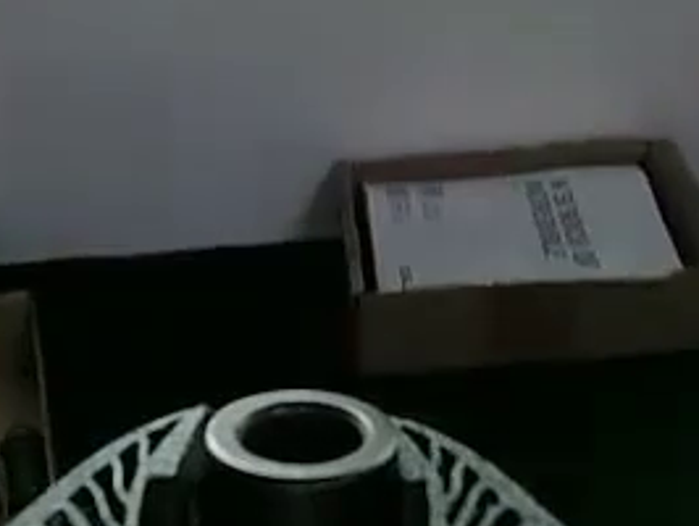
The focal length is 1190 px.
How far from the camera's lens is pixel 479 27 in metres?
0.600

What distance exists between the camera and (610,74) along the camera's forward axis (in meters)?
0.627

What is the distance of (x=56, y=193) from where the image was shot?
63.7cm

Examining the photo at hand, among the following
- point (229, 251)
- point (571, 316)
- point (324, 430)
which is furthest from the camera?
point (229, 251)

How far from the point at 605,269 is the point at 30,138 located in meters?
0.299

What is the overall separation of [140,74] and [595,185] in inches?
9.65

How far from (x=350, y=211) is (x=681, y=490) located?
0.207 meters

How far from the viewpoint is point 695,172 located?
2.200ft

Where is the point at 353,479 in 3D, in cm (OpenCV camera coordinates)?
(0.0, 2.2, 12.0)

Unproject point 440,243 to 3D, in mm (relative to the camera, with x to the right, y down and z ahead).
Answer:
(46, -10, 602)

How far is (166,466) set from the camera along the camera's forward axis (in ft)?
0.406

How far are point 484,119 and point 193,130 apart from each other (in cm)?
15.6

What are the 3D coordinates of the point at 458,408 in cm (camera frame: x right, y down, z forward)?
(5.2, 6.9, 56.7)

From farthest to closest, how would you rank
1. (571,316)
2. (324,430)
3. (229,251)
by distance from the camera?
(229,251) > (571,316) > (324,430)

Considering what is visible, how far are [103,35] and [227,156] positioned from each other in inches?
3.75

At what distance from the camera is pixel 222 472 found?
12.3 cm

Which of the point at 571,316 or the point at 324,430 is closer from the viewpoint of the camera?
the point at 324,430

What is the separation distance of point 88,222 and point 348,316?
16.9 cm

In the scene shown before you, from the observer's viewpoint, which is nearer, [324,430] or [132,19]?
[324,430]

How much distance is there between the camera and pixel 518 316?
0.571 m

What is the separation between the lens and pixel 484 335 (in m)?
0.577

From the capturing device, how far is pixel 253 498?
0.121 m
